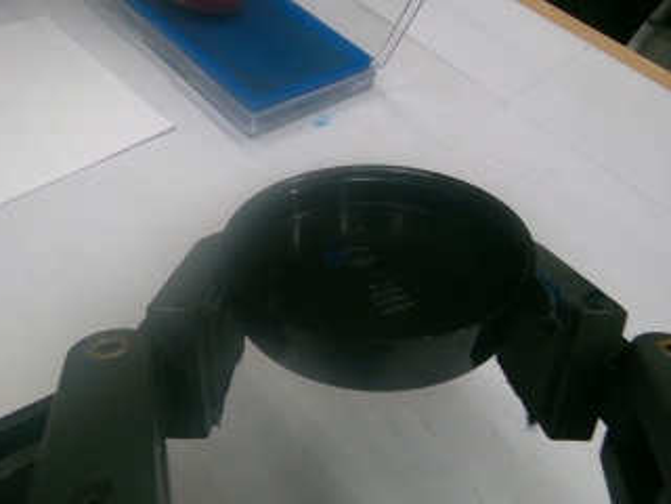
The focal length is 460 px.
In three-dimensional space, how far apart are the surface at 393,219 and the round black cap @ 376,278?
about 1.3 cm
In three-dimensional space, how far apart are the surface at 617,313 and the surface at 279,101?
about 17.3 cm
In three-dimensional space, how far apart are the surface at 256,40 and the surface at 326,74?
about 4.1 cm
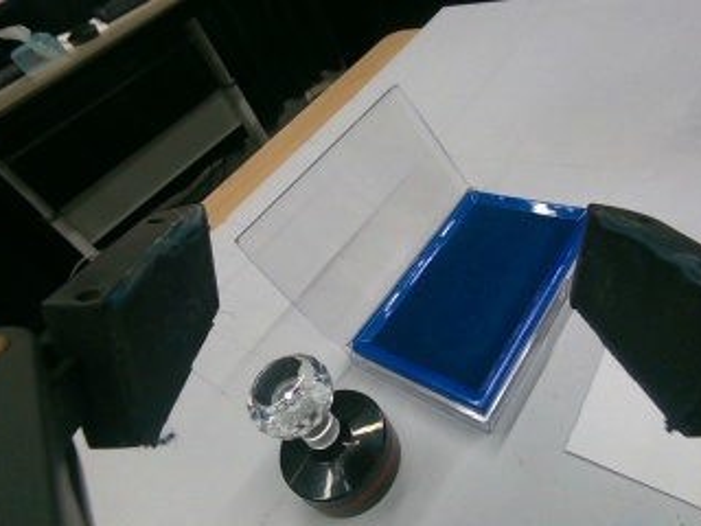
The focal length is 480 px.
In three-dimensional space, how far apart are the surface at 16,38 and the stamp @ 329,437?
about 129.6 cm
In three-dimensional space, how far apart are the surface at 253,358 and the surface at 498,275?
about 15.9 cm
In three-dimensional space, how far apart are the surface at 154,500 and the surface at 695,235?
about 31.8 cm
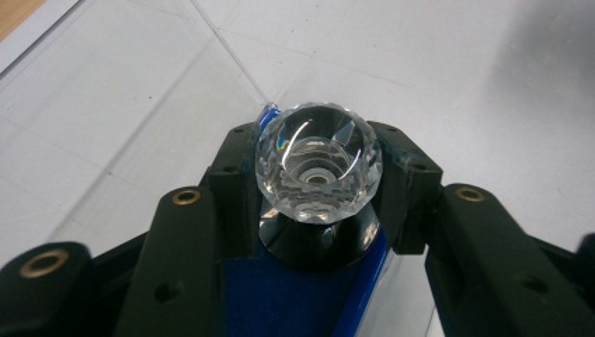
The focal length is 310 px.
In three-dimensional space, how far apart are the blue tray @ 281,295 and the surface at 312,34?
about 16.1 cm
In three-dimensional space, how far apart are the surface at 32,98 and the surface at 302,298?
about 22.0 cm
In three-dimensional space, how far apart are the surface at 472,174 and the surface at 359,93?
about 7.5 cm
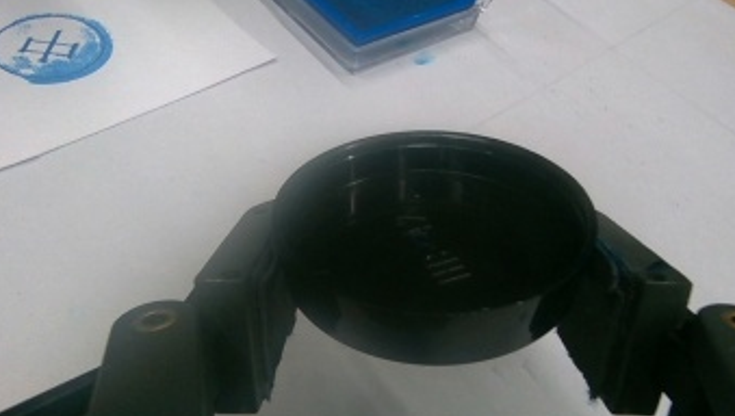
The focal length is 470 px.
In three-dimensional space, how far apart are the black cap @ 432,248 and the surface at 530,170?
about 2.2 cm
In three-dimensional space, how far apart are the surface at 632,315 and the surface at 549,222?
about 2.1 cm
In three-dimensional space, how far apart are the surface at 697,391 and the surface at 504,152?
about 4.6 cm
